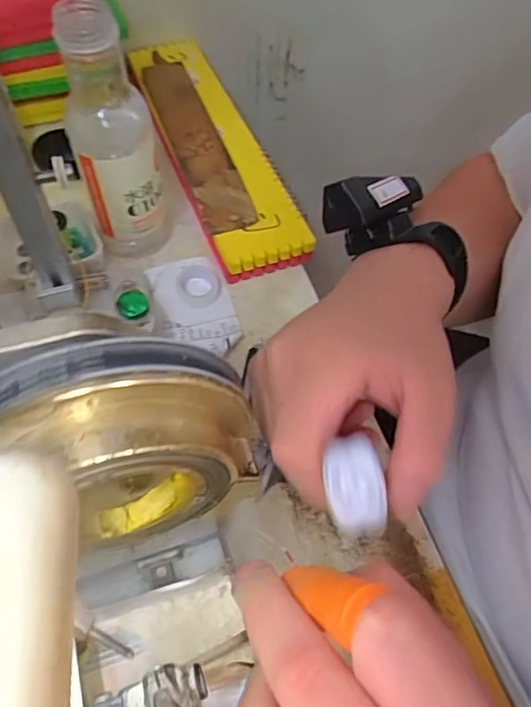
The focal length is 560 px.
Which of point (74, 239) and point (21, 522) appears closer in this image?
point (21, 522)

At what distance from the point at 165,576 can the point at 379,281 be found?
207 mm

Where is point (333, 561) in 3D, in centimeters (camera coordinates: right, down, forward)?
(4.3, 13.0, 35.0)

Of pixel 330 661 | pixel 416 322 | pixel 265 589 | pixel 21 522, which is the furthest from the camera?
pixel 416 322

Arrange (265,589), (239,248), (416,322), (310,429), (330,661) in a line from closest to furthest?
(330,661) < (265,589) < (310,429) < (416,322) < (239,248)

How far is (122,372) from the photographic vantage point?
0.632 ft

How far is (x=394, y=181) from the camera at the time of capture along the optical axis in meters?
0.347

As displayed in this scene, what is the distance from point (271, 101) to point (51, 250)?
44.3 cm

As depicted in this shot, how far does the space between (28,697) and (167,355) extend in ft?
0.436

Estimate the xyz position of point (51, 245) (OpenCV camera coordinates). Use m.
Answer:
(-0.142, -0.072, 0.370)

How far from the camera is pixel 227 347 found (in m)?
0.425

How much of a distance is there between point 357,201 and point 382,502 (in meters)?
0.191

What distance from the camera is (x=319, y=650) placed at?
0.152m

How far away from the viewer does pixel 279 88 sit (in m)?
0.701

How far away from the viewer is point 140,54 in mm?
587

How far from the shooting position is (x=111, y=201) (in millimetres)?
429

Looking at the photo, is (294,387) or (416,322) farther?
(416,322)

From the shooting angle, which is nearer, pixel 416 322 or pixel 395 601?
pixel 395 601

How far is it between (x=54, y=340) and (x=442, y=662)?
15.6 centimetres

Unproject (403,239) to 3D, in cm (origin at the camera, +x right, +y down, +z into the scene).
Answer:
(8.3, -6.8, 33.5)

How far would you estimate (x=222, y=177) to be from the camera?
1.614ft

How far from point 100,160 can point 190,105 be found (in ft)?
0.556

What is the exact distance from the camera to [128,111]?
0.396m
